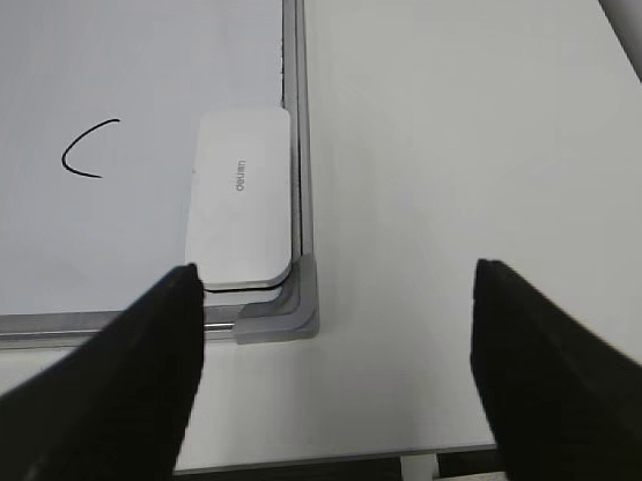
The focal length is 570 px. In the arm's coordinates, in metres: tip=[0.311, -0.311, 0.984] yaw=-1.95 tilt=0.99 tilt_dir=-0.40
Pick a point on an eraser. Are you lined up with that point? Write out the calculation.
Eraser: at (241, 198)
Going straight down, the gripper lands at: (315, 447)
Gap right in the picture ≈ -0.047 m
Gap up in the picture ≈ 0.132 m
Picture right, in the arm's axes = (cos(yaw), sin(yaw)) = (cos(-1.95), sin(-1.95)) = (-0.370, -0.929)
Picture up, in the arm's axes = (-sin(yaw), cos(yaw)) = (0.929, -0.370)
Move = gap right × picture right + gap up × picture up = -0.047 × (-0.370, -0.929) + 0.132 × (0.929, -0.370) = (0.140, -0.005) m
Goal = tip + move = (0.311, -0.311) + (0.140, -0.005) = (0.451, -0.316) m
Length of the move = √(0.140² + (-0.005)²) = 0.140 m
Lined up (within 0.02 m)? 0.140 ≥ 0.02, so no
